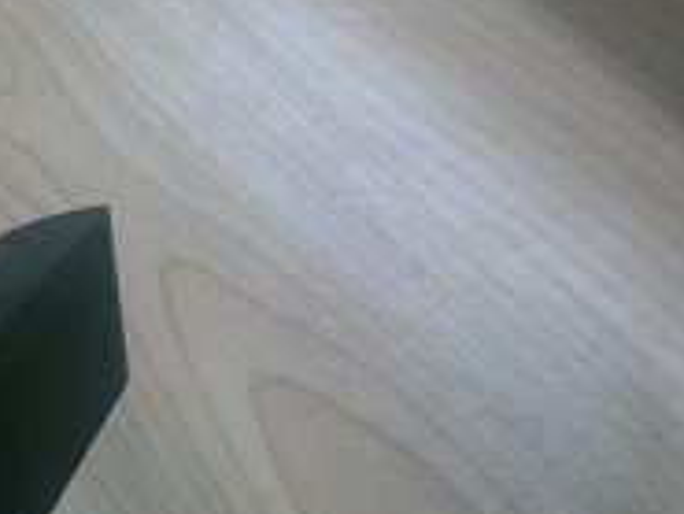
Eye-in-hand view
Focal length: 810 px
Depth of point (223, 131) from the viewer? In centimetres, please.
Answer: 20.1 cm
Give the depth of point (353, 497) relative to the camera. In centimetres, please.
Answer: 16.9 cm
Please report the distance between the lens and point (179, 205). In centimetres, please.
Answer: 19.5 cm
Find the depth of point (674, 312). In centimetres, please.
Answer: 17.5 cm
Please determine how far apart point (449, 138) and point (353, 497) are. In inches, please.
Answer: 3.3 in
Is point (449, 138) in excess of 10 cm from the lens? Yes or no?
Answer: yes
